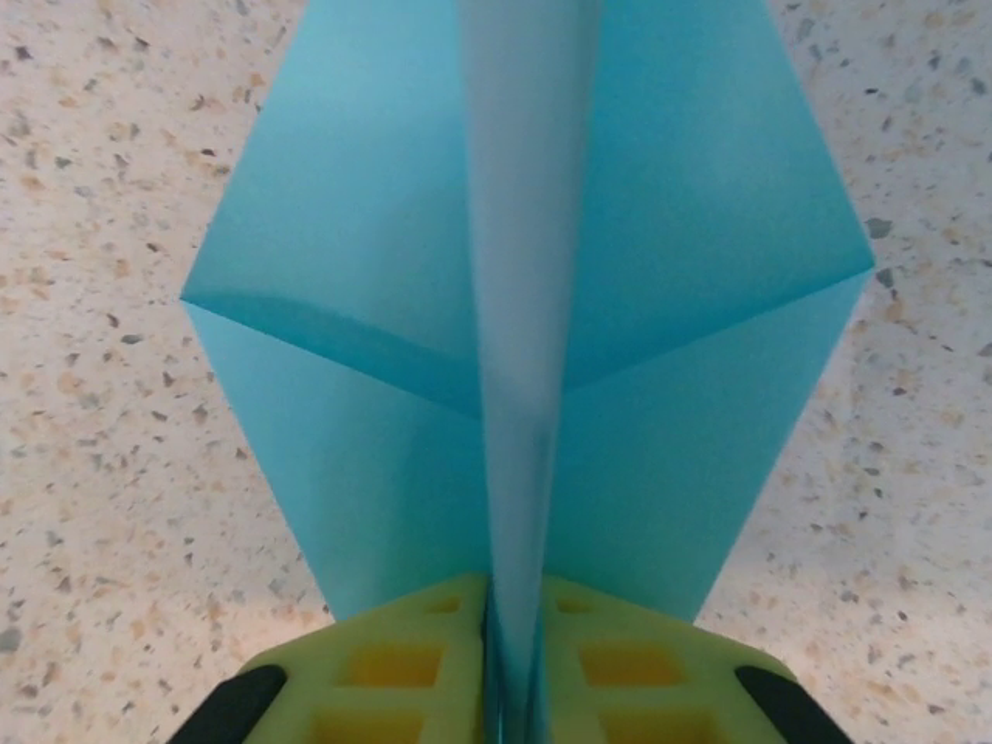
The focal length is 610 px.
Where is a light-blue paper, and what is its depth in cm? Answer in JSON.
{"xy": [721, 259], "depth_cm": 8.0}
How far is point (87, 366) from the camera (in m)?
0.11
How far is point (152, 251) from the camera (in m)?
0.11
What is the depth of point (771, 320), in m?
0.08
